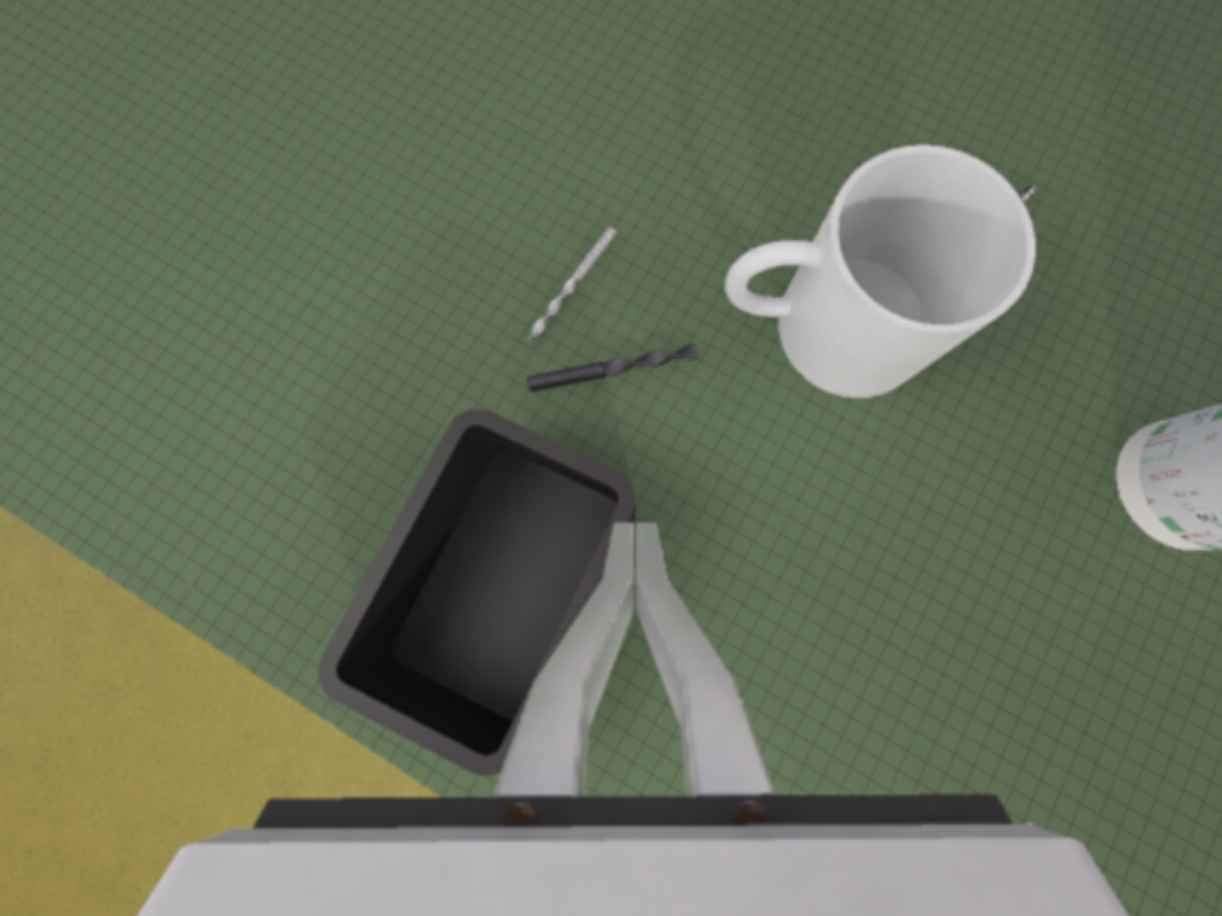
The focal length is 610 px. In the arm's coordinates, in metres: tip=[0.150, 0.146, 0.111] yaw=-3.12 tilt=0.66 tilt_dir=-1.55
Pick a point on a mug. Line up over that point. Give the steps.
Mug: pixel (908, 258)
Where the gripper would land, going straight down: (636, 552)
Offset right in the picture ≈ 0.147 m
Offset up in the picture ≈ 0.156 m
Picture right, in the arm's axes = (cos(yaw), sin(yaw)) = (cos(-3.12), sin(-3.12)) = (-1.000, -0.022)
Picture up, in the arm's axes = (-sin(yaw), cos(yaw)) = (0.022, -1.000)
Move = offset right × picture right + offset up × picture up = 0.147 × (-1.000, -0.022) + 0.156 × (0.022, -1.000) = (-0.144, -0.159) m
New position = tip + move = (0.150, 0.146) + (-0.144, -0.159) = (0.006, -0.013) m
Distance to move = √((-0.144)² + (-0.159)²) = 0.215 m
Lined up already (within 0.02 m)? 0.215 ≥ 0.02, so no
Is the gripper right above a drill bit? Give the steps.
Drill bit: pixel (606, 368)
Where the gripper would land, going straight down: (636, 552)
Offset right in the picture ≈ -0.016 m
Offset up in the picture ≈ 0.098 m
Picture right, in the arm's axes = (cos(yaw), sin(yaw)) = (cos(-3.12), sin(-3.12)) = (-1.000, -0.022)
Picture up, in the arm's axes = (-sin(yaw), cos(yaw)) = (0.022, -1.000)
Move = offset right × picture right + offset up × picture up = -0.016 × (-1.000, -0.022) + 0.098 × (0.022, -1.000) = (0.018, -0.098) m
New position = tip + move = (0.150, 0.146) + (0.018, -0.098) = (0.168, 0.048) m
Distance to move = √(0.018² + (-0.098)²) = 0.100 m
Lined up (within 0.02 m)? 0.100 ≥ 0.02, so no
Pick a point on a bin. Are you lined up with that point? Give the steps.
Bin: pixel (474, 589)
Where the gripper would land, going straight down: (636, 552)
Offset right in the picture ≈ -0.082 m
Offset up in the picture ≈ -0.018 m
Picture right, in the arm's axes = (cos(yaw), sin(yaw)) = (cos(-3.12), sin(-3.12)) = (-1.000, -0.022)
Picture up, in the arm's axes = (-sin(yaw), cos(yaw)) = (0.022, -1.000)
Move = offset right × picture right + offset up × picture up = -0.082 × (-1.000, -0.022) + (-0.018) × (0.022, -1.000) = (0.082, 0.020) m
New position = tip + move = (0.150, 0.146) + (0.082, 0.020) = (0.232, 0.166) m
Distance to move = √(0.082² + 0.020²) = 0.084 m
Lined up (within 0.02 m)? 0.084 ≥ 0.02, so no
